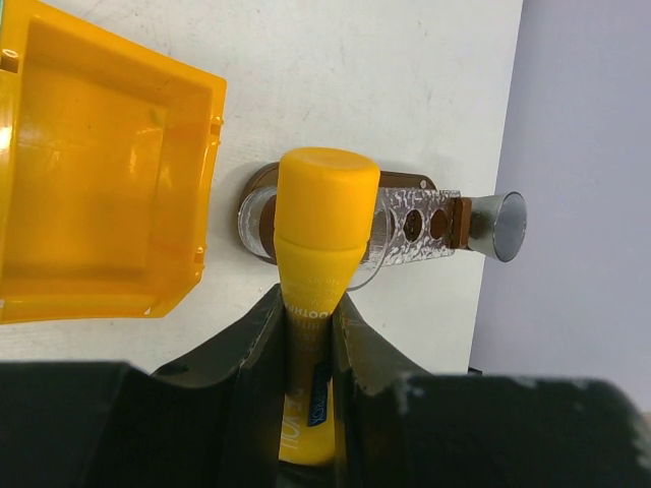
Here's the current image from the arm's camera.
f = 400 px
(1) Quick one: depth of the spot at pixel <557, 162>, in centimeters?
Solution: About 67 cm.
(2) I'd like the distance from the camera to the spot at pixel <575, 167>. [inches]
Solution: About 26 in.
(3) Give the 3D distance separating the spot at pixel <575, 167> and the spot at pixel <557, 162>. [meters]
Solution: About 0.03 m.
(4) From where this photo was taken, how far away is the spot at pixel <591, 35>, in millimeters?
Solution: About 638 mm.
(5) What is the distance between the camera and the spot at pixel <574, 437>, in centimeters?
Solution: About 3 cm.
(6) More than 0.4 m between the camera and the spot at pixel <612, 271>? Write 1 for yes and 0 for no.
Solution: 1
